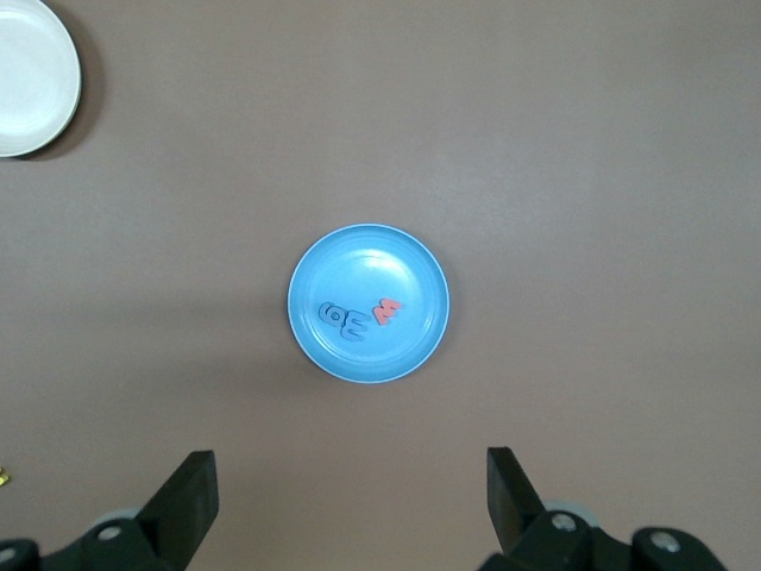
Prompt: Judging by the image, how wide do you think the blue plate @ (370,255) is, in centimeters?
Response: 20.0

Prompt: How far from the cream plate @ (24,71) is the blue plate @ (370,255), in centimeters?
Response: 48.1

Prompt: Please report the distance between the lens and the cream plate @ (24,71). (Unit: centimeters)
Response: 56.1

